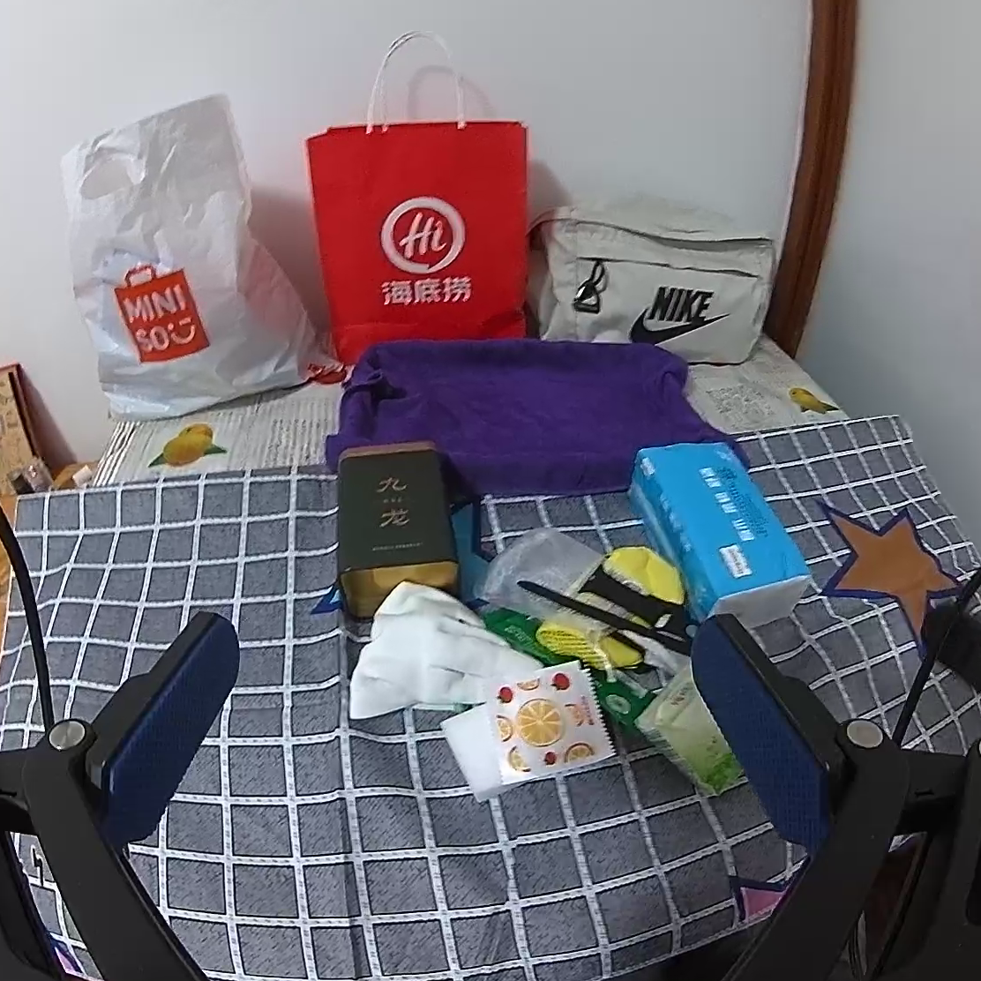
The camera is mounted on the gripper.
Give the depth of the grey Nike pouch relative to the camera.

roughly 58.6 centimeters

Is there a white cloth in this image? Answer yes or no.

yes

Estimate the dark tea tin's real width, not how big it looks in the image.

roughly 7.7 centimeters

